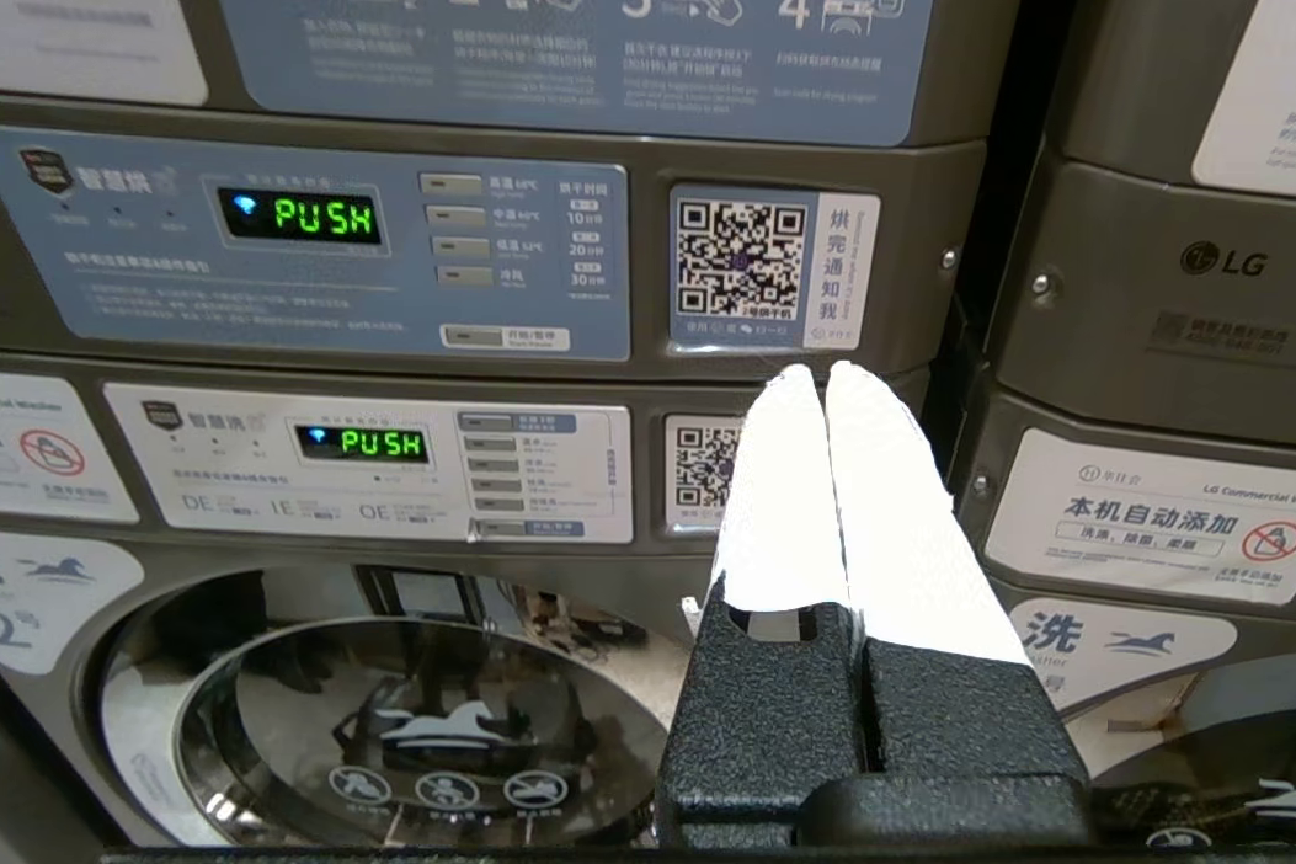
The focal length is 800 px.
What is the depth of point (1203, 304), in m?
0.385
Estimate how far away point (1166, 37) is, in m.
0.330
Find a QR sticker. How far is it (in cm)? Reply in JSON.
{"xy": [739, 238], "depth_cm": 38.4}
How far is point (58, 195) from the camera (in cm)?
35.6
